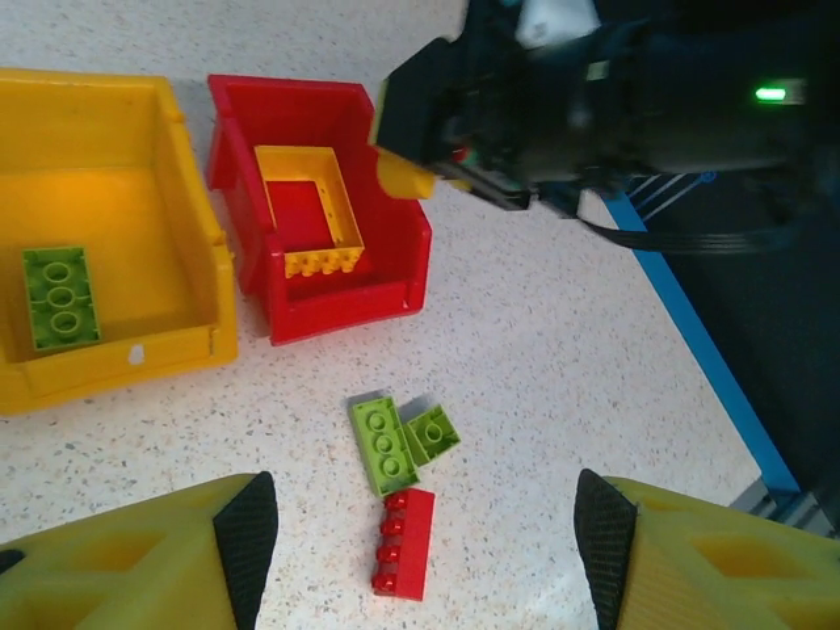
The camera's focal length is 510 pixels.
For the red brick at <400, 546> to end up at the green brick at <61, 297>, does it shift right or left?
left

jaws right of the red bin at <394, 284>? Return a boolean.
true

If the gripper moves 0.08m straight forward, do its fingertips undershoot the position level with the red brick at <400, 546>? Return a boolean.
true

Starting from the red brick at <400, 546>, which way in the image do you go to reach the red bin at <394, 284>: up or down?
up

